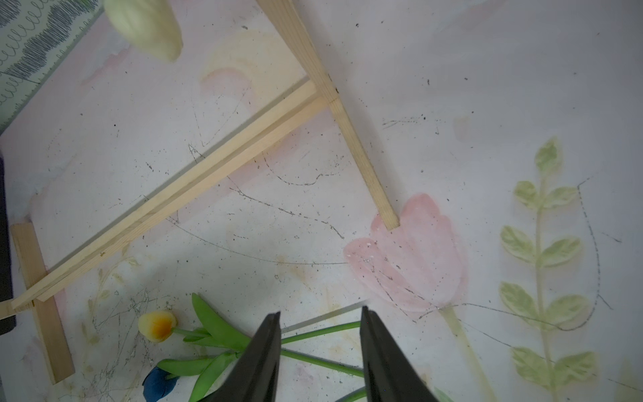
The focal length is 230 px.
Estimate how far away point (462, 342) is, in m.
0.201
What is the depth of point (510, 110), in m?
0.189
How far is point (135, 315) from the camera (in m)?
0.338
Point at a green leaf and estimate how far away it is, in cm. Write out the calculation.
Position in the image: (516, 242)
Edges: (513, 255), (524, 233)
Span in the image = sqrt((524 - 513)**2 + (255 - 233)**2) = 25 px
True span ~ 1.9 cm
Distance from the camera = focal length * true span / span in the image = 230 * 1.9 / 25 = 17.5 cm
